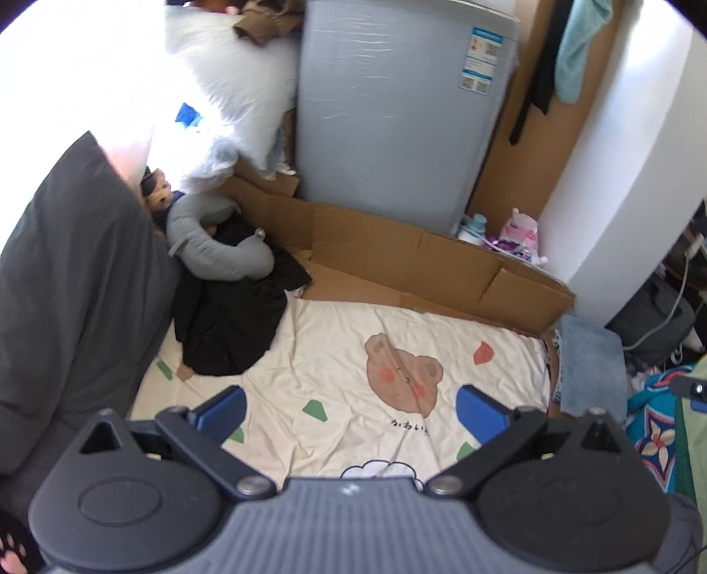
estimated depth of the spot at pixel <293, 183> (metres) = 0.81
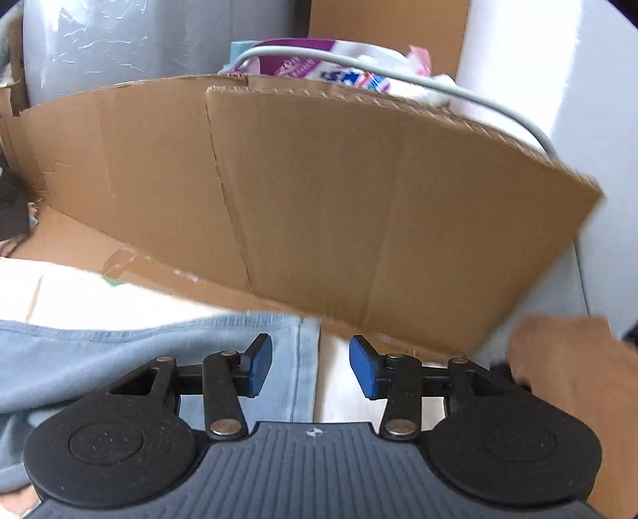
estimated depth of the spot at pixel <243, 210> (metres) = 0.22
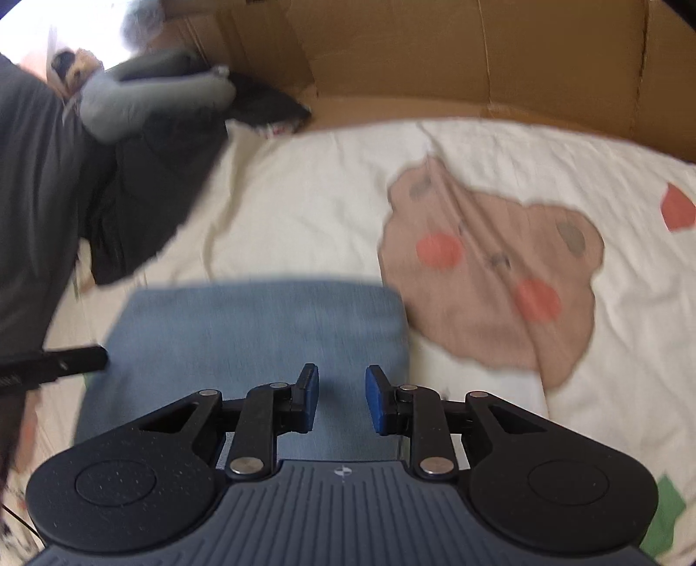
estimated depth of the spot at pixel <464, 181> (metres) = 0.28
